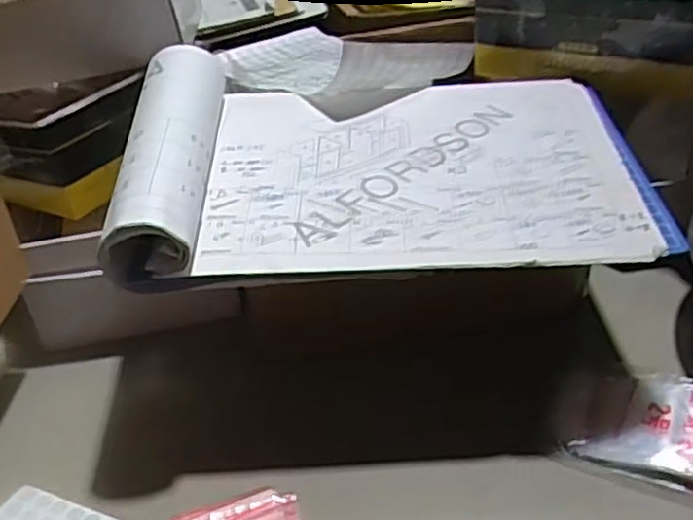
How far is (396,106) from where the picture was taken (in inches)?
22.40

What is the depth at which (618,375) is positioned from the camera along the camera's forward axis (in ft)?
1.653

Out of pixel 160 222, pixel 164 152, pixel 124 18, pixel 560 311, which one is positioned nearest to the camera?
pixel 160 222

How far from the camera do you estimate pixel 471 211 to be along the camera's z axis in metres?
0.456

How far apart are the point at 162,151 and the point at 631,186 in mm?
296

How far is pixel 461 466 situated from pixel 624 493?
0.092 metres

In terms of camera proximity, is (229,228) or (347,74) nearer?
(229,228)

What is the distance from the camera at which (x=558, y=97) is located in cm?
57.4

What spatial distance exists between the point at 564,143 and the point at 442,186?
10.5 centimetres

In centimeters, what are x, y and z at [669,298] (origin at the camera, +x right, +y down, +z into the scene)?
(25.3, 3.0, 58.3)

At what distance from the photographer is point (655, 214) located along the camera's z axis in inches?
17.85

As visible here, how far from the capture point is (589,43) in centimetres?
58.3

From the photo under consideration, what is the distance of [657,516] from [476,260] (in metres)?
0.174

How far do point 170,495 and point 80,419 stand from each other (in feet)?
0.339

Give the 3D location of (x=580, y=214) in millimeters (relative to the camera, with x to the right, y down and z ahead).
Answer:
(142, -28, 451)

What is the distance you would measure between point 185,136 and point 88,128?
0.372 feet

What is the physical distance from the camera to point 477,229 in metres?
0.442

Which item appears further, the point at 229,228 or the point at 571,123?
the point at 571,123

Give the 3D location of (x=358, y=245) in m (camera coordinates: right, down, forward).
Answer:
(0.007, -0.008, 0.431)

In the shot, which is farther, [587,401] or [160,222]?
[587,401]

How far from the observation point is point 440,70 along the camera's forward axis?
0.606 meters

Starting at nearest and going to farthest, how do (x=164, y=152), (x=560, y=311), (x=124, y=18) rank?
(x=164, y=152), (x=560, y=311), (x=124, y=18)

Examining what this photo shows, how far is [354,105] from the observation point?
0.570 m
